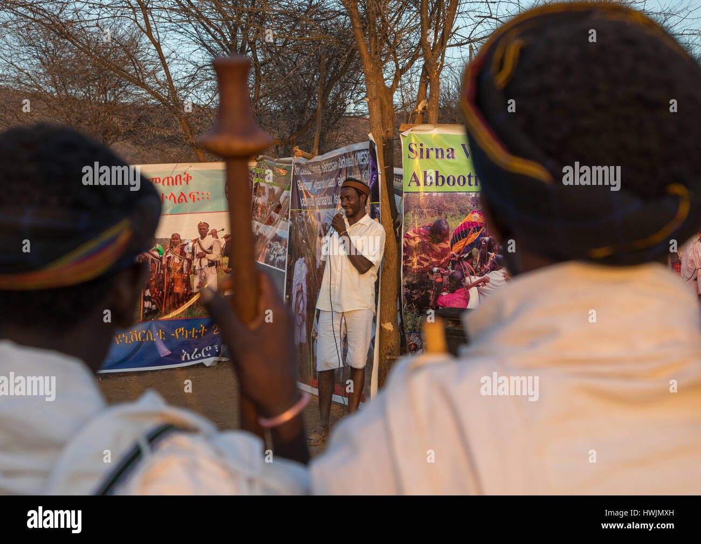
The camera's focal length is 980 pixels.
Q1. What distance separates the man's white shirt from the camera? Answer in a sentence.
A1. I'd say 13.1 feet.

